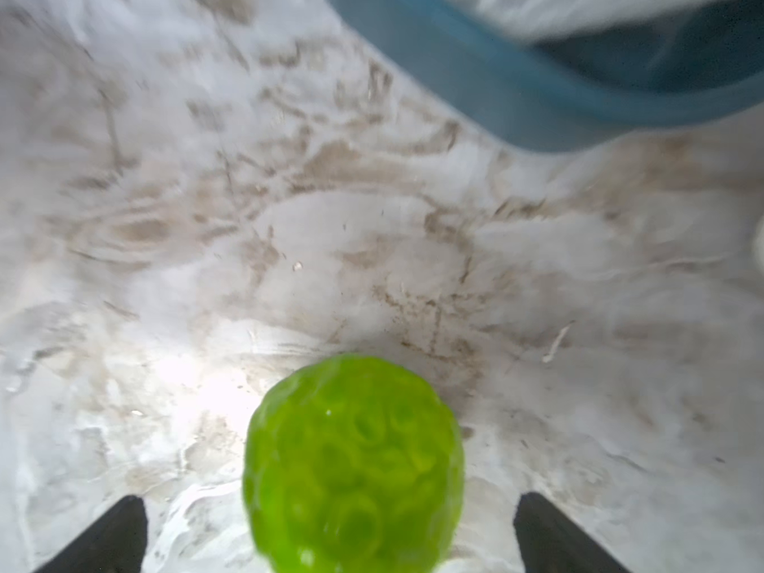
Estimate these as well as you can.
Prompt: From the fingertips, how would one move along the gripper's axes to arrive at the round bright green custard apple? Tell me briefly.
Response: Roughly 0.5 cm right, 0.6 cm up and 0.7 cm forward.

